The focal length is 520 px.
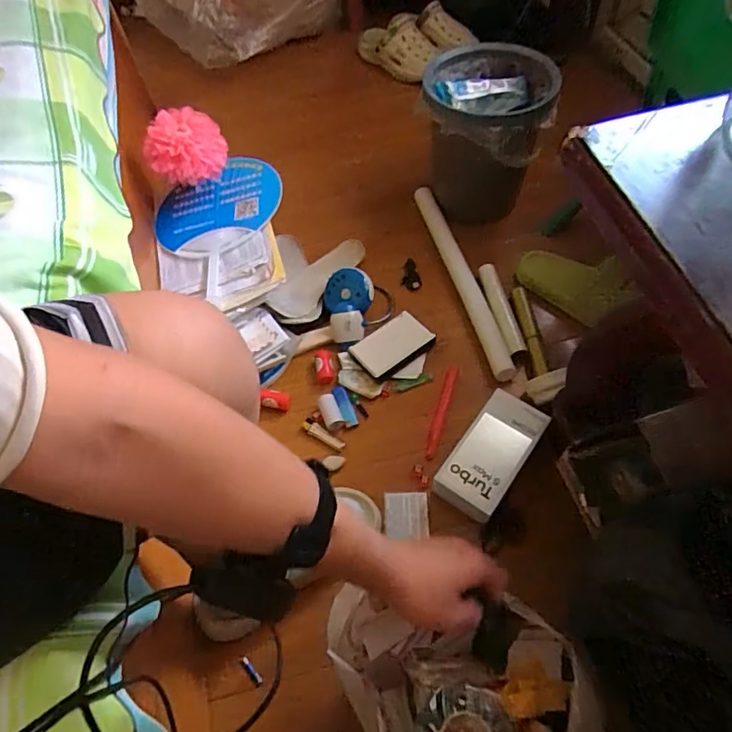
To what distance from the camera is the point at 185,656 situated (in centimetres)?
68.9

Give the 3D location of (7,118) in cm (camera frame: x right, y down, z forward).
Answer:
(-47.7, -32.9, 68.6)

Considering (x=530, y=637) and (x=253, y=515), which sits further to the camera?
(x=530, y=637)

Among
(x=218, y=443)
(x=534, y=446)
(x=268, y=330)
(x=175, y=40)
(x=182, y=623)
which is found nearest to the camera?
(x=218, y=443)

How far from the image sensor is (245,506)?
0.298 meters

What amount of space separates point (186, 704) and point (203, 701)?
0.073 feet

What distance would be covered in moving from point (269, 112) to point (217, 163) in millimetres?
630

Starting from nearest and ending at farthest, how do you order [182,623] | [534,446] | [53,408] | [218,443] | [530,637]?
[53,408]
[218,443]
[530,637]
[182,623]
[534,446]

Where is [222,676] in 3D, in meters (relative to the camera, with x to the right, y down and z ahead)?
(-0.193, 0.417, 0.692)

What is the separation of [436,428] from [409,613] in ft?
1.541

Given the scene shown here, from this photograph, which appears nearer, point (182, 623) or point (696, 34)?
point (182, 623)

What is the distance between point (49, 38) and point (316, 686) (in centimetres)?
104.3

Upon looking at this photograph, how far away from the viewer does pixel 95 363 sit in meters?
0.250

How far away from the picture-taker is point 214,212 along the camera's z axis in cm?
102.6

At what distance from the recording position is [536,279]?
0.995m

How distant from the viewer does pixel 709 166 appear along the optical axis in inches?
19.28

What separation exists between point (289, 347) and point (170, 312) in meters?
0.583

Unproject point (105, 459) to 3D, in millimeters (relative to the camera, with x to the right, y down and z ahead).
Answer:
(-126, 45, 250)

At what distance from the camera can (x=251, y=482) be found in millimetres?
298

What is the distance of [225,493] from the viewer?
0.957 ft

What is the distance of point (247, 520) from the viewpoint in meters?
0.303

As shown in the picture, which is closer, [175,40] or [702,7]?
[702,7]

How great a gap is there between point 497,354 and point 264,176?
568 millimetres
